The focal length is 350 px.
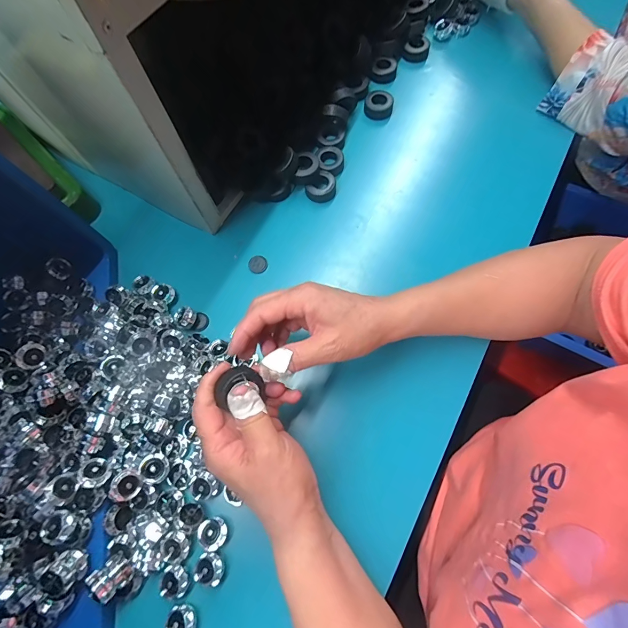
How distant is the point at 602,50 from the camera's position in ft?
1.34

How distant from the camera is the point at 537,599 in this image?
0.636 feet

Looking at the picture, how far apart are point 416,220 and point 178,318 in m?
0.29

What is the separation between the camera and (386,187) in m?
0.43

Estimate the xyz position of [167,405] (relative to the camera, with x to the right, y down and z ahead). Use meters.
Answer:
(-0.137, 0.085, 0.330)

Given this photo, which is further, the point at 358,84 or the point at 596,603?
the point at 358,84

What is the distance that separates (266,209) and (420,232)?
187mm

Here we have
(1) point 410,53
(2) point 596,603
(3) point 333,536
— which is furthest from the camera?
(1) point 410,53

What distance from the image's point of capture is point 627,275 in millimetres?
266

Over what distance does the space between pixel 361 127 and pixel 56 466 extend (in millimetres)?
507

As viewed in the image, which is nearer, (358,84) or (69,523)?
(69,523)

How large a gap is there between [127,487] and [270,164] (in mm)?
357

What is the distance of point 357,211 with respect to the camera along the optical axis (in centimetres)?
42.5

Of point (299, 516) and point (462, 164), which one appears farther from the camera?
point (462, 164)

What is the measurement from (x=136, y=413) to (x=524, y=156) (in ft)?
1.78

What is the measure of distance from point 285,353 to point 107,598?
23.8 cm

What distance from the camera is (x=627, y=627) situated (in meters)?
0.16

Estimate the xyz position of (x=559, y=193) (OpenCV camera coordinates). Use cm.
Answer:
(44.8, -22.1, 64.6)

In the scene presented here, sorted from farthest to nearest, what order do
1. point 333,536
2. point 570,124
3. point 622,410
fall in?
point 570,124, point 333,536, point 622,410

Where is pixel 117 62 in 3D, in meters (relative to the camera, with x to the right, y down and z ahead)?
(-0.130, -0.167, 0.234)

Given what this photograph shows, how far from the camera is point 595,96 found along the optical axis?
0.41 meters

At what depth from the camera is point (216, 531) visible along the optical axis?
1.006ft

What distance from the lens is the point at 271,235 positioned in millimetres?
421
